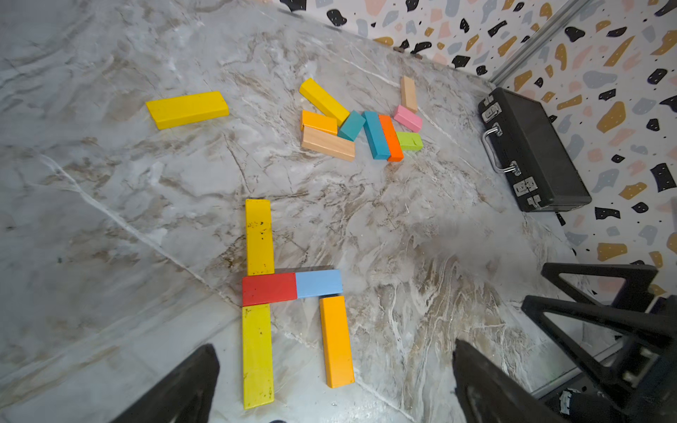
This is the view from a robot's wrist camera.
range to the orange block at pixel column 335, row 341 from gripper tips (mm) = 200
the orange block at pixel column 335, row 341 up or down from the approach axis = down
